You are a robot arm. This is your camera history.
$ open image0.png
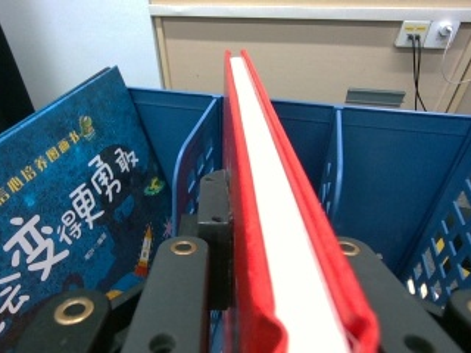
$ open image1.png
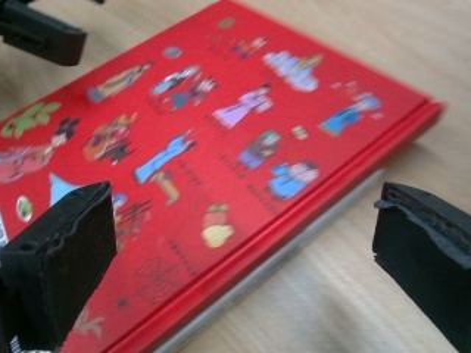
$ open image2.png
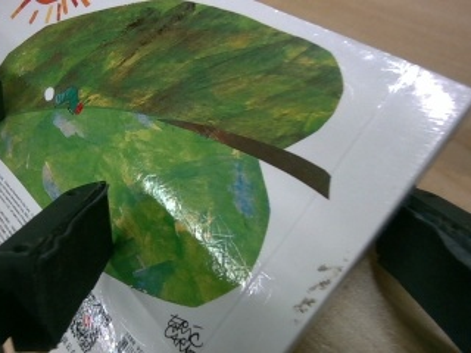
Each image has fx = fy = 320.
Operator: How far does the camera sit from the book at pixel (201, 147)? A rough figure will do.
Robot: around 8 centimetres
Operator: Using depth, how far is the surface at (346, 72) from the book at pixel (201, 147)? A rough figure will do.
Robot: around 4 centimetres
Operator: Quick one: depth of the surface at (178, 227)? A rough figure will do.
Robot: around 8 centimetres
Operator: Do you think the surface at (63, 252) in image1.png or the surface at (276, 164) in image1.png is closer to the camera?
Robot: the surface at (63, 252) in image1.png
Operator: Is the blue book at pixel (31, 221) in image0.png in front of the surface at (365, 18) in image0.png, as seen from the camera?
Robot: yep
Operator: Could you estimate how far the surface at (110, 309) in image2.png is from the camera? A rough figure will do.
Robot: around 8 centimetres
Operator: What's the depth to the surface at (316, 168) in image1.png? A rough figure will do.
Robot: around 15 centimetres
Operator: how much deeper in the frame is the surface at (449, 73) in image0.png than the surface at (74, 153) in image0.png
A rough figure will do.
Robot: around 103 centimetres
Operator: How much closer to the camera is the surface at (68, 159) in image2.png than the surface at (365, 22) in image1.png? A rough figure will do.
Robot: 16 centimetres
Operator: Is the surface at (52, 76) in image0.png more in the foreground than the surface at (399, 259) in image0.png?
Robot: nope
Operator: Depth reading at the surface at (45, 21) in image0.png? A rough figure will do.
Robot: around 134 centimetres
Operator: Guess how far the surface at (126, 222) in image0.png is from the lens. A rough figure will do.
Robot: around 24 centimetres
